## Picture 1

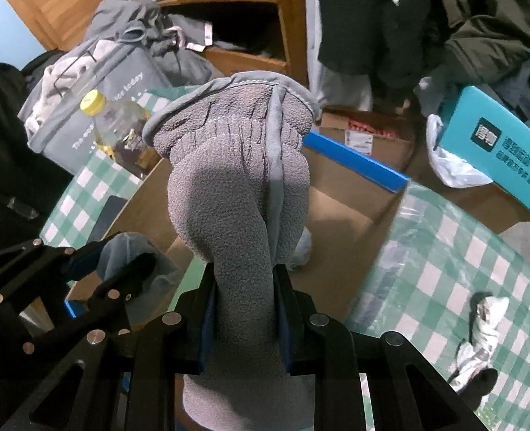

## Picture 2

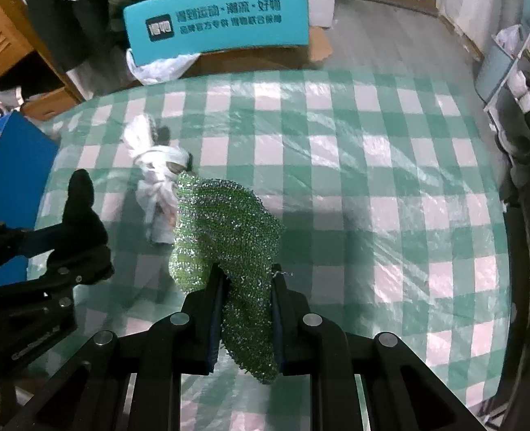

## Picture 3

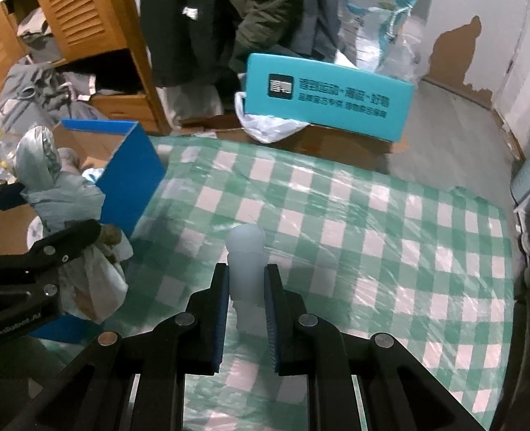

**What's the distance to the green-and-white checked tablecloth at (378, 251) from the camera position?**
About 322 mm from the camera.

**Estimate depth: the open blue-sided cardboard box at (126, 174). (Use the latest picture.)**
Depth: 292 mm.

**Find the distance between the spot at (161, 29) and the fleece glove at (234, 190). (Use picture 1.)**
My estimate is 903 mm.

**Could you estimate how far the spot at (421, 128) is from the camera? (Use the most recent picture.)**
I'd say 974 mm.

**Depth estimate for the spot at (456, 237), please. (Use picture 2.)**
It's about 212 mm away.

